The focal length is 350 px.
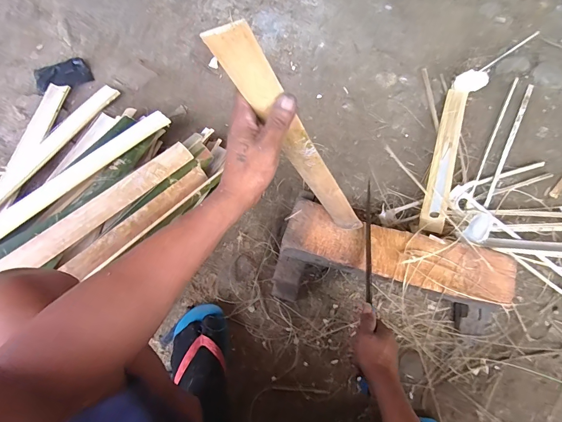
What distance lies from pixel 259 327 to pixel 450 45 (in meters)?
0.990

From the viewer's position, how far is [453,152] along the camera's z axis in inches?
32.95

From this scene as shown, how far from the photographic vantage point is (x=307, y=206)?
0.673 meters

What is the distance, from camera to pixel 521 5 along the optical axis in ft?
3.669

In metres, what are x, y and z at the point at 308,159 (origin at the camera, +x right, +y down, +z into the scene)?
(0.036, -0.067, 0.451)

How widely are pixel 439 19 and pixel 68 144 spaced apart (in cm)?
113.0

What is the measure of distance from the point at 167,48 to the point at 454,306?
96.7cm

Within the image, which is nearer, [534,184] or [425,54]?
[534,184]

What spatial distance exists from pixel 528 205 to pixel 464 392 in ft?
1.557

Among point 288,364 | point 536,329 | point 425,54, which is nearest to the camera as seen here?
point 288,364

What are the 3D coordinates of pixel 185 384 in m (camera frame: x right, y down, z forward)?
(-0.169, 0.306, 0.612)

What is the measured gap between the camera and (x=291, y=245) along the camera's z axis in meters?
0.644

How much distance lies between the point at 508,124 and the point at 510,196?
222mm

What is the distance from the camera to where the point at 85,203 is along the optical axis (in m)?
0.630

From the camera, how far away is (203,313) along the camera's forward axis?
0.683 metres

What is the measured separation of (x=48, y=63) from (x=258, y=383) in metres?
0.980

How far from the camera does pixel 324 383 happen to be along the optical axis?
663 millimetres

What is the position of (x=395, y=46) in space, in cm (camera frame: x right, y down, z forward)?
(33.7, -48.6, 102.3)

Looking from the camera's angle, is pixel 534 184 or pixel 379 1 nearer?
pixel 534 184

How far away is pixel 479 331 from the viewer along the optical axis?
2.350 feet

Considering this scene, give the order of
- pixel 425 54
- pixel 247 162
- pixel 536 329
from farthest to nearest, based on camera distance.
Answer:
1. pixel 425 54
2. pixel 536 329
3. pixel 247 162

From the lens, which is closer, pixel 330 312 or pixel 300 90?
pixel 330 312

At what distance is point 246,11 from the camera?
3.441ft
